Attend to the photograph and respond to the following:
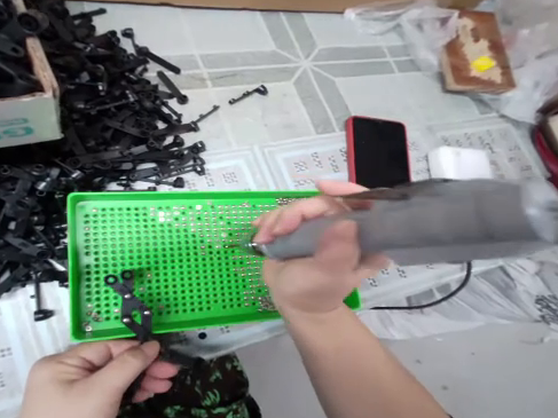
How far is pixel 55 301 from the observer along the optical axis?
26.3cm

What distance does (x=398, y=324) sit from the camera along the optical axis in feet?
3.705

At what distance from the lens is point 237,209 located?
342 mm

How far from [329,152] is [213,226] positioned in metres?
0.183

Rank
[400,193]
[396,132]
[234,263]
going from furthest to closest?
[396,132] → [234,263] → [400,193]

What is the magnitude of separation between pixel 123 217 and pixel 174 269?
2.95 inches

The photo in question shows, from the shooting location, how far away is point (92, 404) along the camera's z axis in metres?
0.194

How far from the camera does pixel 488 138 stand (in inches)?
21.41

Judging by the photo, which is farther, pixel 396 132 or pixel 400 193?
pixel 396 132

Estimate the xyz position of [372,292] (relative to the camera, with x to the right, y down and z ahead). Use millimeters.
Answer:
(92, 115, 398)

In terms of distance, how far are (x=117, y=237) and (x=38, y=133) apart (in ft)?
0.464

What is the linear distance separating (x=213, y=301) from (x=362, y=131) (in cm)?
32.3

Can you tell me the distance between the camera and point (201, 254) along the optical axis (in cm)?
31.4

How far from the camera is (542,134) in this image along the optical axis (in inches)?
22.79

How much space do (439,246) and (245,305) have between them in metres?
0.199

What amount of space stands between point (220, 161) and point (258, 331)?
0.219 m

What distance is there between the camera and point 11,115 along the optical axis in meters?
0.143

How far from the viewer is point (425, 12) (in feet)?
1.640

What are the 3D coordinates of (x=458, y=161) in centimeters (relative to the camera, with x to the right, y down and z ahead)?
(19.9, -7.2, 46.2)

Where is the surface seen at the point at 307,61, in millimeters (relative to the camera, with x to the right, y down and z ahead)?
(31, -236, 446)

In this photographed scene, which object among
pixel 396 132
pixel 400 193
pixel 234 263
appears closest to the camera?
pixel 400 193

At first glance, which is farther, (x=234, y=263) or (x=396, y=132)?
(x=396, y=132)
